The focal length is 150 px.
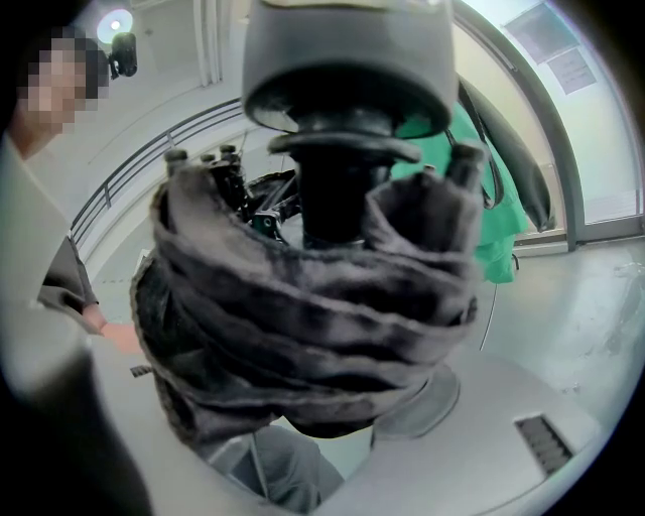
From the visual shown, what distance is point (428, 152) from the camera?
0.900 ft

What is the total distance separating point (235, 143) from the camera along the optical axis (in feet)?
4.937

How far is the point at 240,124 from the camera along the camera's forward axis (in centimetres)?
151.3
